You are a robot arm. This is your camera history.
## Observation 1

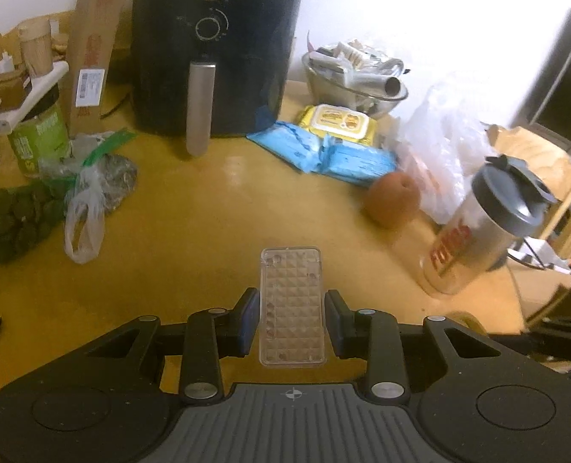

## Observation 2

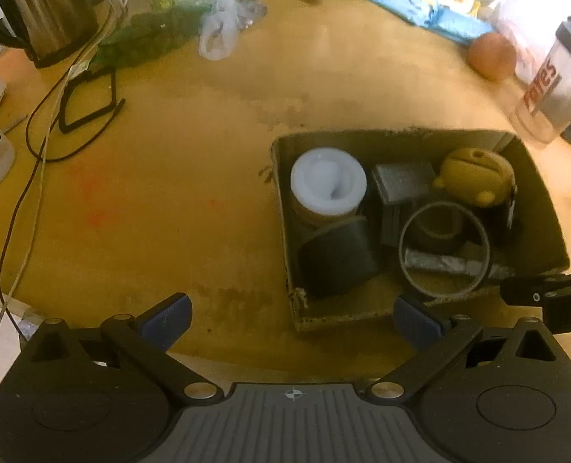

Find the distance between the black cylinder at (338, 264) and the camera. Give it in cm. 20.8cm.
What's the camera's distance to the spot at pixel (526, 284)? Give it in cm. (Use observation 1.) 54.3cm.
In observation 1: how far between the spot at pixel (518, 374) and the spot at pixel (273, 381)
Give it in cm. 25.3cm.
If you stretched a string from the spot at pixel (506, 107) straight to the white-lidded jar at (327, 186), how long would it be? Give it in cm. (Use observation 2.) 34.4cm.
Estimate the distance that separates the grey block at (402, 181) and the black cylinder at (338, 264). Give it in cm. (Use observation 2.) 9.0cm.
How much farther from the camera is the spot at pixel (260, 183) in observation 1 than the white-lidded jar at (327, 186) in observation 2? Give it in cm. 22.2cm.
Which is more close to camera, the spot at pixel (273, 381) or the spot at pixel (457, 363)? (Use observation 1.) The spot at pixel (457, 363).
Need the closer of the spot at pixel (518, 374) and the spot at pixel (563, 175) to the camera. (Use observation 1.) The spot at pixel (518, 374).
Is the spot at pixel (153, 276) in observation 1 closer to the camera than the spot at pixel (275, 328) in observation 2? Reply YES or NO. NO.
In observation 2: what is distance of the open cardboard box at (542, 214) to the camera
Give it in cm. 20.7cm.
